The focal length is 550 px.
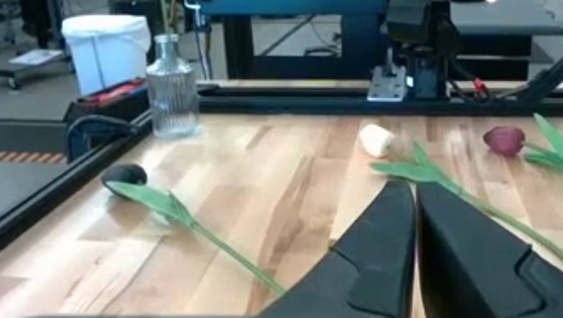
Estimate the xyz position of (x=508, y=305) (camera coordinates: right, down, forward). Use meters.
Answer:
(0.025, 0.016, 0.059)

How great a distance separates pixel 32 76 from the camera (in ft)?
14.36

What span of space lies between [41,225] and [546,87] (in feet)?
2.02

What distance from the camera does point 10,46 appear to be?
4.86 meters

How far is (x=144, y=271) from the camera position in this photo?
1.498ft

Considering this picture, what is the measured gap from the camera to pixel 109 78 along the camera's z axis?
3236mm

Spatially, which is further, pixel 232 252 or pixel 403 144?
pixel 403 144

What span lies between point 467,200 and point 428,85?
10.57 inches

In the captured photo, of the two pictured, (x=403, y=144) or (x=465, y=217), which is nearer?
(x=465, y=217)

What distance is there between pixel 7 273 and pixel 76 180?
0.510 ft

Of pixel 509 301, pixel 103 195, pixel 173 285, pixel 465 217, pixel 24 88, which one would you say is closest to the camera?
pixel 509 301

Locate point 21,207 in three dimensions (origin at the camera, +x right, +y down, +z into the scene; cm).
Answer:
(-23.6, 4.2, 54.9)

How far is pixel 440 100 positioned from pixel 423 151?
0.464 ft

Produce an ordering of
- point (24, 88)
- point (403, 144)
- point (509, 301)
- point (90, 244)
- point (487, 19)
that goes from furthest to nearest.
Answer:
1. point (24, 88)
2. point (487, 19)
3. point (403, 144)
4. point (90, 244)
5. point (509, 301)

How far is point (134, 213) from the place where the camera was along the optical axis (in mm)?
545

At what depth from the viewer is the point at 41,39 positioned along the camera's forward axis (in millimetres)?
4852

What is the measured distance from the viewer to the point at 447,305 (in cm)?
8.0

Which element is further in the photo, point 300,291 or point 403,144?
point 403,144

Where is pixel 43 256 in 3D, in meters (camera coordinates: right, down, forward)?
(-0.192, 0.078, 0.490)

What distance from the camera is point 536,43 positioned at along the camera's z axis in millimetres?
1064

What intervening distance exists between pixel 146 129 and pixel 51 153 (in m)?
2.43

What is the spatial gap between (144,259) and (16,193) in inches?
92.49

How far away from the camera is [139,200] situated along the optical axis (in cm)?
53.4
